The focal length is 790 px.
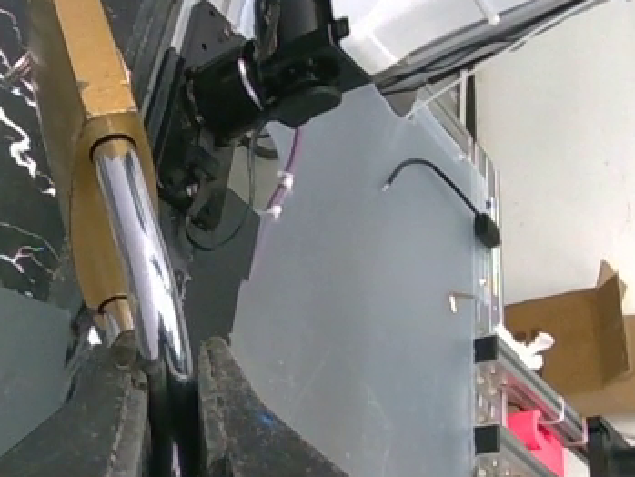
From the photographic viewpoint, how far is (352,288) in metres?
0.738

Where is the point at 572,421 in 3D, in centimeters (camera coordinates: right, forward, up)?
(31.3, 104.3, -23.0)

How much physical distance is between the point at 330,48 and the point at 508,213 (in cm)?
241.9

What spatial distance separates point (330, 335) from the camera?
68.6 cm

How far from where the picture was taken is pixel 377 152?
85.9cm

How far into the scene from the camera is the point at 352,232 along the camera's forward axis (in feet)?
2.517

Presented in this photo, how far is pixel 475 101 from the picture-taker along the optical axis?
316.5cm

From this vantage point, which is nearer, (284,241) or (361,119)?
(284,241)

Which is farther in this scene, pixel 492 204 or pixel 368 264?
pixel 492 204

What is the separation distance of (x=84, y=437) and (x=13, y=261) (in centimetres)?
37.3

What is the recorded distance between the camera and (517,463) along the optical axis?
88.7 cm

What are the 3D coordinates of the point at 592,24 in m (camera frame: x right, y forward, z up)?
(0.983, 3.076, 0.779)

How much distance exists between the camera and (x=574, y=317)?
235.1 cm

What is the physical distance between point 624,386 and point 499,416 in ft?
4.818

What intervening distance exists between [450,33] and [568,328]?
77.24 inches

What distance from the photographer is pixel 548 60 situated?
3093 mm

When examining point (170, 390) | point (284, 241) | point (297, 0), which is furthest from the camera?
point (284, 241)

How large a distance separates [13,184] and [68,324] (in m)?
0.094

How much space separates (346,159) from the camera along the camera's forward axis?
798 millimetres

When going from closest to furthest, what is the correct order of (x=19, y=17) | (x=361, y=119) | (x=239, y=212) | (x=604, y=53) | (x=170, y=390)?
1. (x=170, y=390)
2. (x=19, y=17)
3. (x=239, y=212)
4. (x=361, y=119)
5. (x=604, y=53)

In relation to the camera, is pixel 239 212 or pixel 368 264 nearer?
pixel 239 212

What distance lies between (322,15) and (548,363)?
1957mm

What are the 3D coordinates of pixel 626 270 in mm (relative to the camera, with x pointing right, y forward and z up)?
(924, 2570, -99)
